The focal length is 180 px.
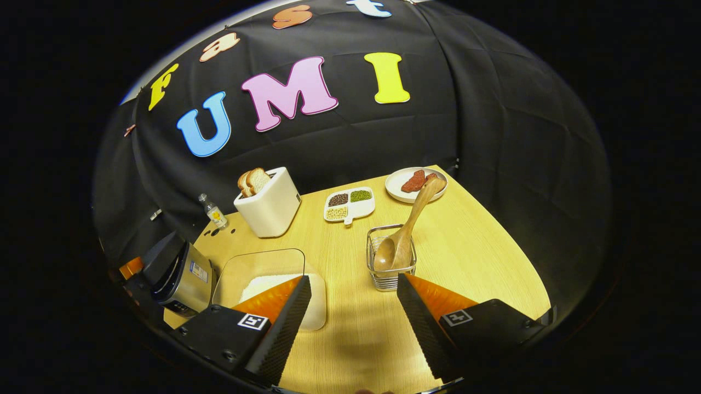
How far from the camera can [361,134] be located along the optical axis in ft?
2.282

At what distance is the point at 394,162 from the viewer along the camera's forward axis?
2.628 feet

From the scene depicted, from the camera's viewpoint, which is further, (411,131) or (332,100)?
(411,131)

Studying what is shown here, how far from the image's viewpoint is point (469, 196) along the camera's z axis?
0.445 meters

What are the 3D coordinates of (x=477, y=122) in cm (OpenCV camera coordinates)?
(61.9, -44.8, 60.8)

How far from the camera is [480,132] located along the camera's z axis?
621 mm

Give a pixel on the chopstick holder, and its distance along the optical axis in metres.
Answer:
(390, 273), 0.250 metres

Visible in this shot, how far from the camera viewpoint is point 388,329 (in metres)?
0.212

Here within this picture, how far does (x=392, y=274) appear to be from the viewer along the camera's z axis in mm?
251

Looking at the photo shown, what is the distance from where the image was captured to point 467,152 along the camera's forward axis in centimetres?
75.5

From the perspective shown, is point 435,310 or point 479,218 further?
point 479,218

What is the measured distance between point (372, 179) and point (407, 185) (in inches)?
6.06

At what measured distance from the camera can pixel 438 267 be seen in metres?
0.295

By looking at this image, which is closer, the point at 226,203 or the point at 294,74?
the point at 294,74

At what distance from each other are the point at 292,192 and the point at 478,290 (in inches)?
24.36

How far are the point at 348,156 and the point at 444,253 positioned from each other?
0.587m

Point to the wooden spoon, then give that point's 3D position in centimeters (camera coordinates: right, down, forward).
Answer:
(402, 235), at (7.9, 5.8, 25.9)

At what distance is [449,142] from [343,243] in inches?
32.26

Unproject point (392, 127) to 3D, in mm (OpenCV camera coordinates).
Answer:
(185, -378, 703)
